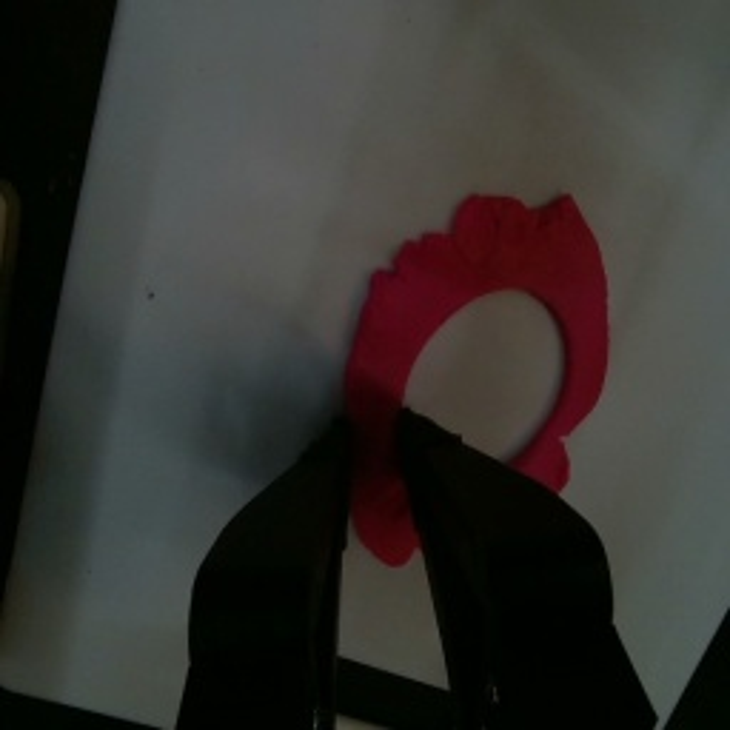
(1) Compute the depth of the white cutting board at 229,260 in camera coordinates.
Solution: 4.8 inches
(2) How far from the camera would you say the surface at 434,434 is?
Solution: 4.9 inches
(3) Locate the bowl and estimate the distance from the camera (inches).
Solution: Not in view
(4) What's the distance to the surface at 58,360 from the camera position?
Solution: 4.8 inches
